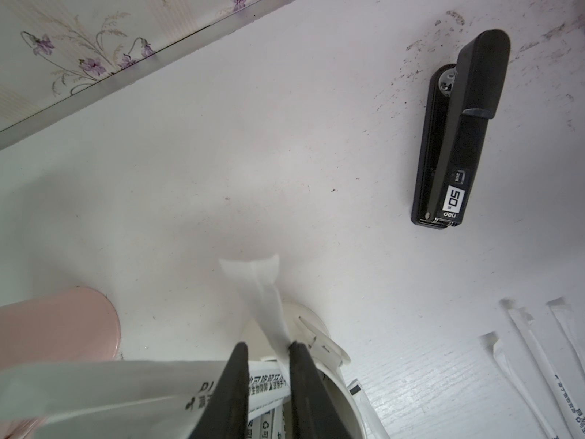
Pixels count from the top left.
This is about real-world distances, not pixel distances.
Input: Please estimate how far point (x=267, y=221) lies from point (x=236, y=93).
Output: approximately 13.5 cm
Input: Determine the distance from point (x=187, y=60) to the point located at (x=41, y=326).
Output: approximately 26.9 cm
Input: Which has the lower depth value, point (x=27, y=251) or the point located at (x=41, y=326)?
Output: the point located at (x=41, y=326)
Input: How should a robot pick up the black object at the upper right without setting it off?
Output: Grip its sides, don't press the top down
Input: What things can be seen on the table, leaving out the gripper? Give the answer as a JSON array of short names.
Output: ["black stapler", "thin white wrapped sticks", "white cup", "pink rounded object"]
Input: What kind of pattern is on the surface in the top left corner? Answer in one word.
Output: Floral
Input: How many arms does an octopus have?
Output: Eight arms
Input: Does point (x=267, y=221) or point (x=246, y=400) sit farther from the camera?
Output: point (x=267, y=221)
